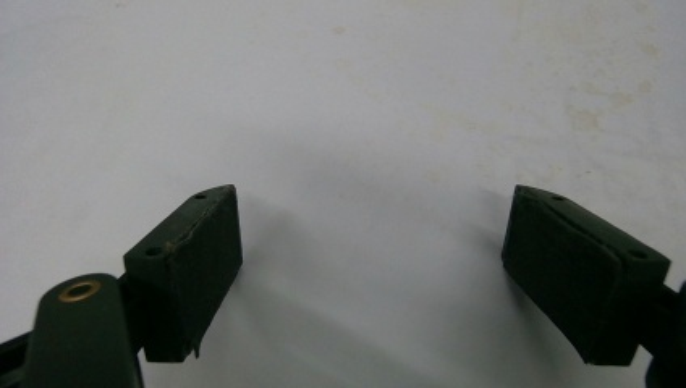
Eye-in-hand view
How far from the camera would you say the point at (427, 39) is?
17.7 centimetres
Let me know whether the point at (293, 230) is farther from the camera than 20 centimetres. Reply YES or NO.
NO
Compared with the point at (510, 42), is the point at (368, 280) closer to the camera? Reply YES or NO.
YES
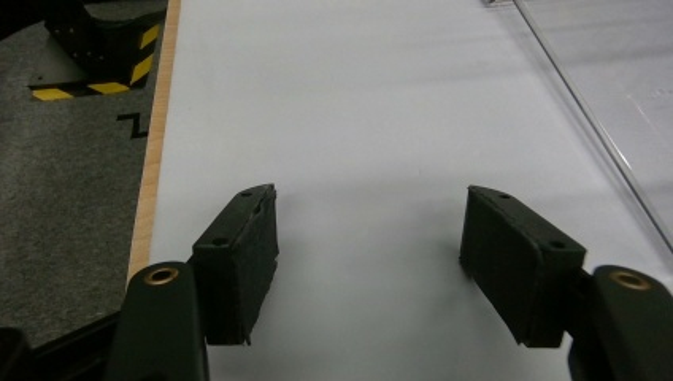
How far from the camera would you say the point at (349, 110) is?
15.7 centimetres
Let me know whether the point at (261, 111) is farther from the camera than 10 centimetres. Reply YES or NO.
YES
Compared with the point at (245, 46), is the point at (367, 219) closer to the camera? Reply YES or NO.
YES
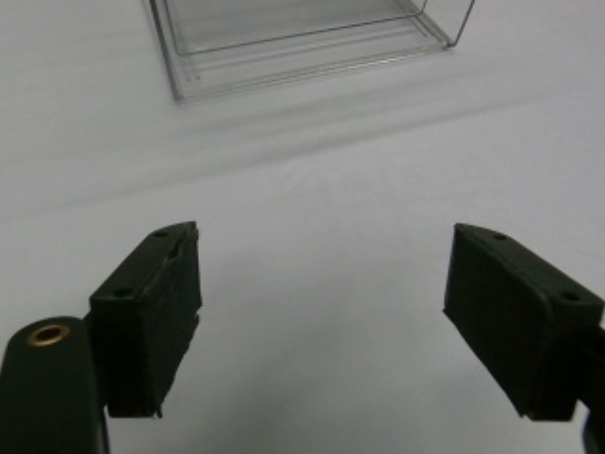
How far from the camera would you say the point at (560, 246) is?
17.4 centimetres
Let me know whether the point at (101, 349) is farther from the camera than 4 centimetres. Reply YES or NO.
YES
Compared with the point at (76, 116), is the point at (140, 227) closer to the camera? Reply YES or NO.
YES
